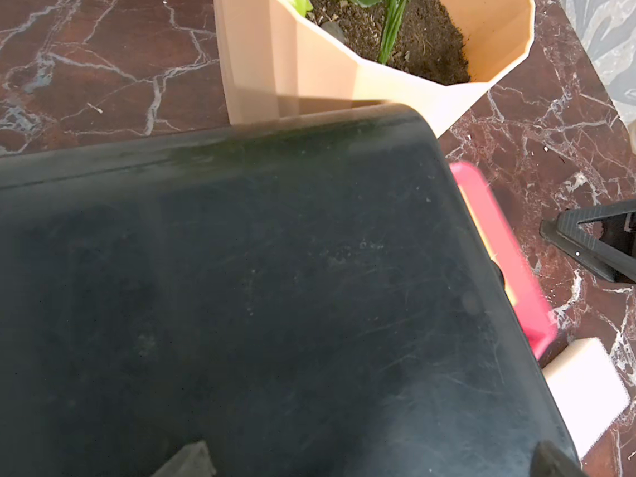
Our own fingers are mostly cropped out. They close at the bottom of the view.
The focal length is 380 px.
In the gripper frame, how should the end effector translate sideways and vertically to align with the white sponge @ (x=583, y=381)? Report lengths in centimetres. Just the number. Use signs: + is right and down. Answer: [21.8, 19.2]
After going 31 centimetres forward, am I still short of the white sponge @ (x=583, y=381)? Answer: nope
